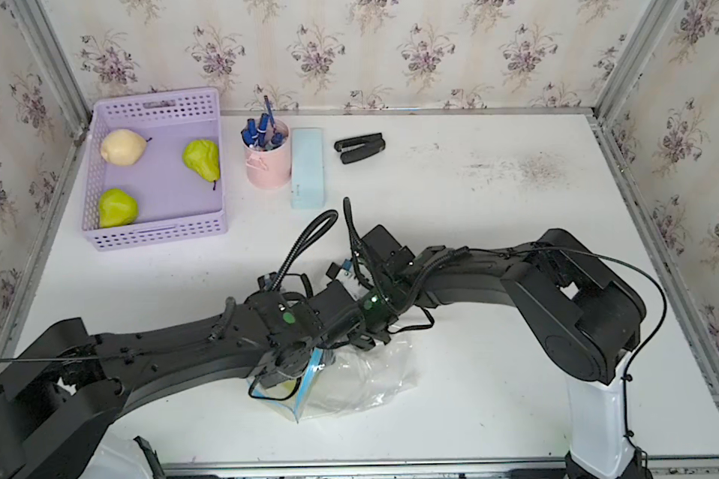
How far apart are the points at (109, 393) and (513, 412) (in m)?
0.635
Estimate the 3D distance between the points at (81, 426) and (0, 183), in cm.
71.1
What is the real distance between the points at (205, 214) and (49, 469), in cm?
56.6
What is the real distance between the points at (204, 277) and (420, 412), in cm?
42.2
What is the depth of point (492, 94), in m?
1.252
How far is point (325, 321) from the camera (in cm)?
65.0
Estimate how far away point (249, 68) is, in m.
1.187
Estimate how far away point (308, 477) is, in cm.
78.1
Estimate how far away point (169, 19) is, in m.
1.093
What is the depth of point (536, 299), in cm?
52.5
